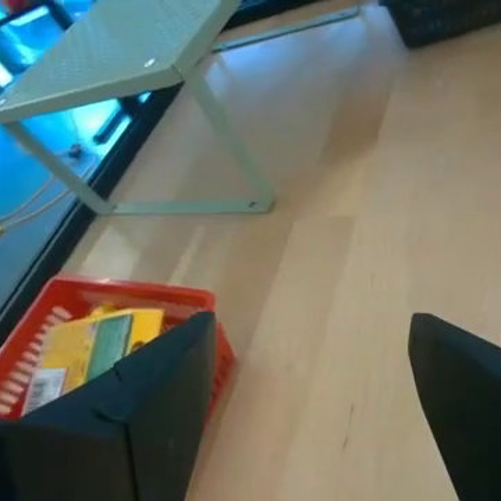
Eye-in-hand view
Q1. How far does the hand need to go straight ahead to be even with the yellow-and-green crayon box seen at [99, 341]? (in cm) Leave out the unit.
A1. 12.6

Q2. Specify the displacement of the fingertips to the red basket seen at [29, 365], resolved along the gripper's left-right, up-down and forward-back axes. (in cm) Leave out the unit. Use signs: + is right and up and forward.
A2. (-17.0, -11.5, 15.7)

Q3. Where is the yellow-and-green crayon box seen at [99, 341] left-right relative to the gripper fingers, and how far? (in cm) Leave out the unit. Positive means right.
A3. -10.7

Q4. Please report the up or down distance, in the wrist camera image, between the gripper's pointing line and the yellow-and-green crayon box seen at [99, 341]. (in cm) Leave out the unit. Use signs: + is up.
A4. -7.8

